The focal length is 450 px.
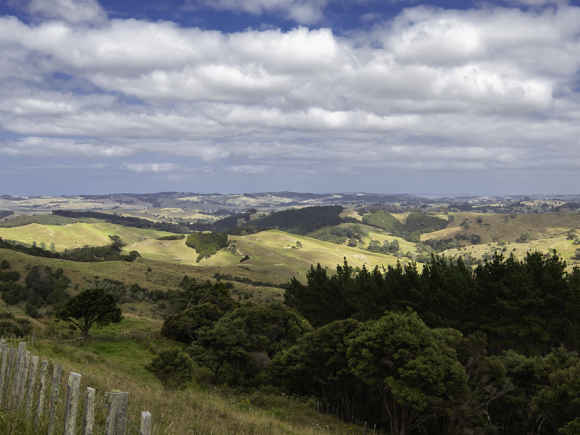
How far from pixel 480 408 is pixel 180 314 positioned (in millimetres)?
32885

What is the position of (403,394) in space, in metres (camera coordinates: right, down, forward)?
(7.21, 11.29, 28.09)

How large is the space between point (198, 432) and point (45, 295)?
80.1m

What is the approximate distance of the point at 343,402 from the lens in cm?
3763

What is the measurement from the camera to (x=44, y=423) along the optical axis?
288 inches

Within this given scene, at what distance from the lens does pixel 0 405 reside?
8.79 metres

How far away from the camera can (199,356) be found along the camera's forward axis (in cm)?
3947

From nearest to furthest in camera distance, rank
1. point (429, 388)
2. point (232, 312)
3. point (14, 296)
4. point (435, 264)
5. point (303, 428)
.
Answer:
1. point (303, 428)
2. point (429, 388)
3. point (232, 312)
4. point (435, 264)
5. point (14, 296)

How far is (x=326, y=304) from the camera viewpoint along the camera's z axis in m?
62.7

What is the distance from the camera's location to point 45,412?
7536mm

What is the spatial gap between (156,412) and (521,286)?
4784cm

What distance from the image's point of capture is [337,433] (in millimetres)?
20813

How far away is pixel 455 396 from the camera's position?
97.0 feet

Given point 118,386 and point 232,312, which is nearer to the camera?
point 118,386

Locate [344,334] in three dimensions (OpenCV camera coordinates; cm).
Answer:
(447, 967, 3643)

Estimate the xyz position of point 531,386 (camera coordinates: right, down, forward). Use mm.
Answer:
(18540, 13026, 34025)

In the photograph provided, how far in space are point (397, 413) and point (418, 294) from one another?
26.0 meters

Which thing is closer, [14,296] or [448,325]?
[448,325]

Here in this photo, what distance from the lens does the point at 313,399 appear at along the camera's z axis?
35142 mm

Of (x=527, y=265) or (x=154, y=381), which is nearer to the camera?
(x=154, y=381)

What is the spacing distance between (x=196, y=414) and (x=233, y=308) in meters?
42.7

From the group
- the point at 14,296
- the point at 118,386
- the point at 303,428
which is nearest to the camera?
the point at 118,386

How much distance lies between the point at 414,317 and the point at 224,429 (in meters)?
23.5
